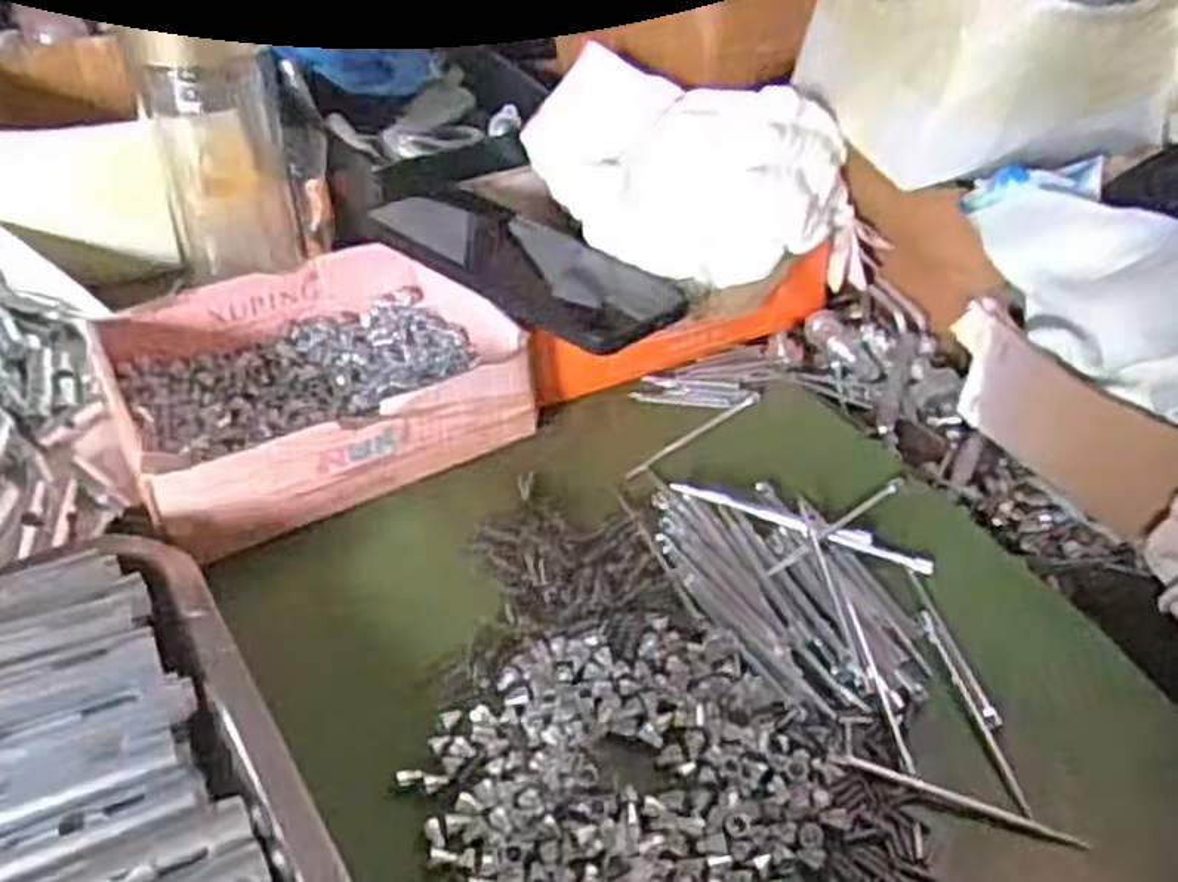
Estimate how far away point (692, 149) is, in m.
0.49
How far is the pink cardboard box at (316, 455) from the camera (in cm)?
49.4
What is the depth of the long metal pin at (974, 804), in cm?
35.6
